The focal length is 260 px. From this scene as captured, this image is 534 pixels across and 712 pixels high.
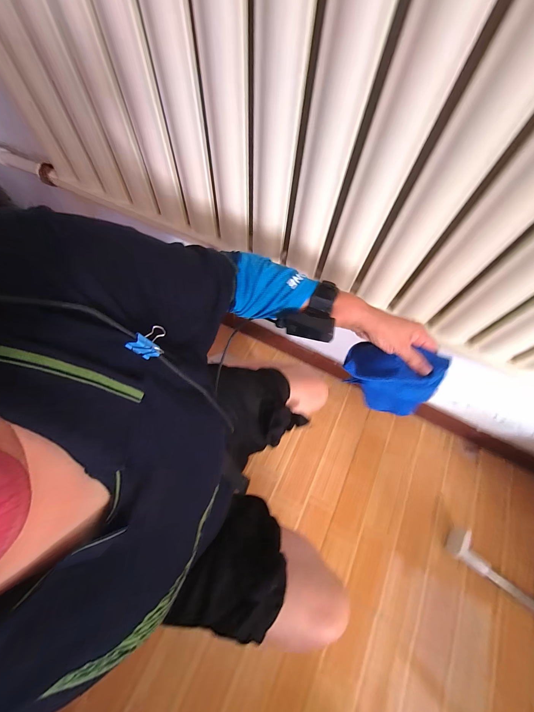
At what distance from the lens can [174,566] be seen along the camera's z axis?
0.866ft

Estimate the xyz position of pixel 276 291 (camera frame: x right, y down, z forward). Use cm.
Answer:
(1.4, -9.4, 38.1)

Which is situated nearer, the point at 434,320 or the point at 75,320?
the point at 75,320

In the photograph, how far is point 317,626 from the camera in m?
0.414

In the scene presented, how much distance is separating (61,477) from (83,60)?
656mm

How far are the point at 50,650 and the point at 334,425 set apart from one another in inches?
32.79

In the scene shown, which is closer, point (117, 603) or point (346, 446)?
point (117, 603)

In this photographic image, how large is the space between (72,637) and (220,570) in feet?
0.832

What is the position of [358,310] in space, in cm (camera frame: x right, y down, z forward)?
(13.0, -6.5, 37.1)

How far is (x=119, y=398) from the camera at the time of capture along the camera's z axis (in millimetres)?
211

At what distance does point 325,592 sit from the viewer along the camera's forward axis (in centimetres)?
43.6

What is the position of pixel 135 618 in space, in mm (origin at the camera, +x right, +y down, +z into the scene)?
(-116, 232, 236)

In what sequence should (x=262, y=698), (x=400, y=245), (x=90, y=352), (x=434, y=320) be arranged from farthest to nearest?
1. (x=262, y=698)
2. (x=434, y=320)
3. (x=400, y=245)
4. (x=90, y=352)

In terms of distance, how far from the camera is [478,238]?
0.381 m

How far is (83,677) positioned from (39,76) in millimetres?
879

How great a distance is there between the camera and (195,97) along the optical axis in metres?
0.437

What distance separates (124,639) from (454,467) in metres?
1.039

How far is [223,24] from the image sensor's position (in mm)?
389

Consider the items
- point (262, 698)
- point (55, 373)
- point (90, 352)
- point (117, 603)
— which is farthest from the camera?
point (262, 698)

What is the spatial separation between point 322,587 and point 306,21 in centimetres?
83.6

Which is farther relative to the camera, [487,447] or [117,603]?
[487,447]

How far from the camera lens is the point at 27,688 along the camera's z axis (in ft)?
0.610

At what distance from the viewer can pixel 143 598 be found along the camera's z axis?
0.242 m
